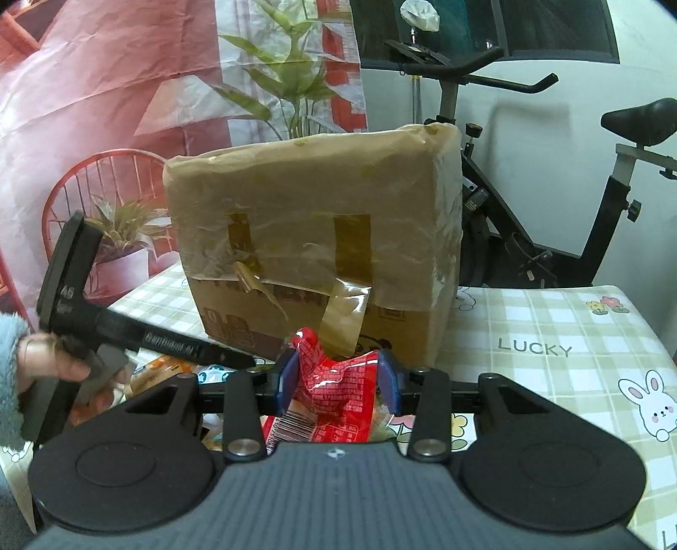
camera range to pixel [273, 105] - 68.3 cm
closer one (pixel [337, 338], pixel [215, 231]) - Pixel [337, 338]
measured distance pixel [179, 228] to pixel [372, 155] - 23.8 cm
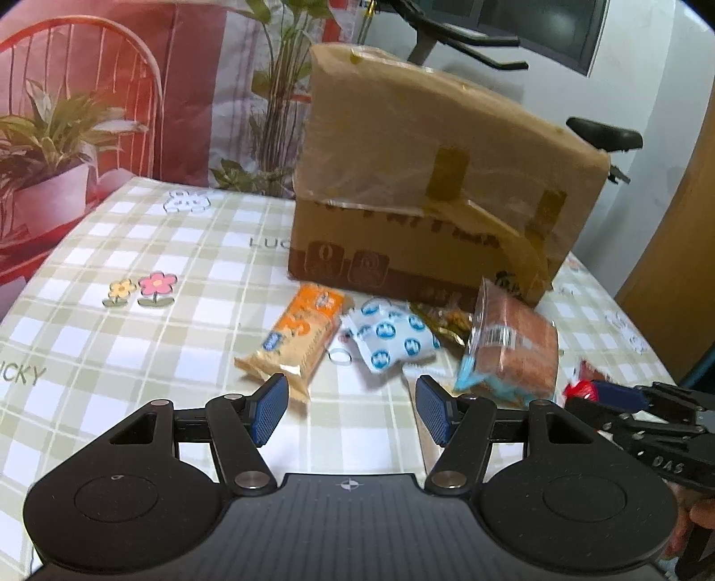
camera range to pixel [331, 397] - 25.1 cm
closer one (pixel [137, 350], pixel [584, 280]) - Pixel [137, 350]
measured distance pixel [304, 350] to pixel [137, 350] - 14.4 cm
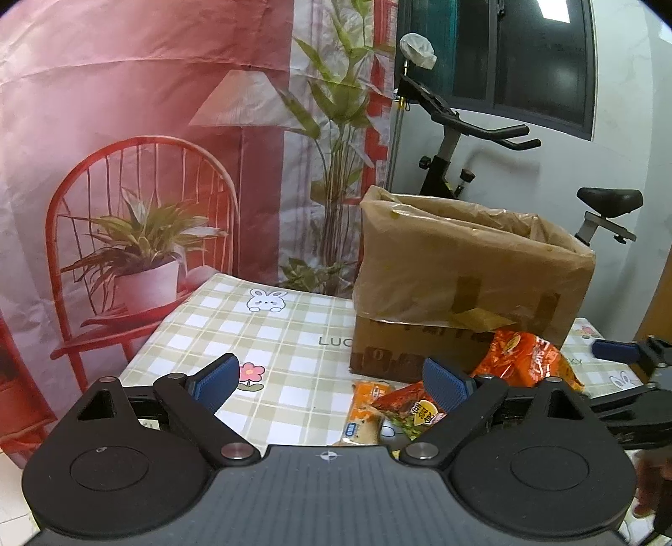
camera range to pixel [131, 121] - 39.4 cm
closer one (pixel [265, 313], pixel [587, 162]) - Pixel [265, 313]
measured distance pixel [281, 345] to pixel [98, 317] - 37.1 cm
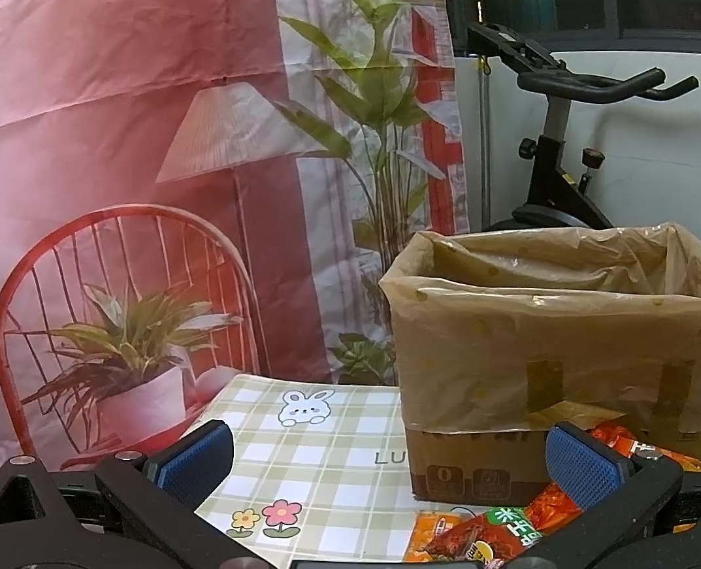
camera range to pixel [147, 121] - 57.8 cm
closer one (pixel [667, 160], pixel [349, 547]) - Pixel [349, 547]
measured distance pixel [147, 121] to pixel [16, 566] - 62.4 cm
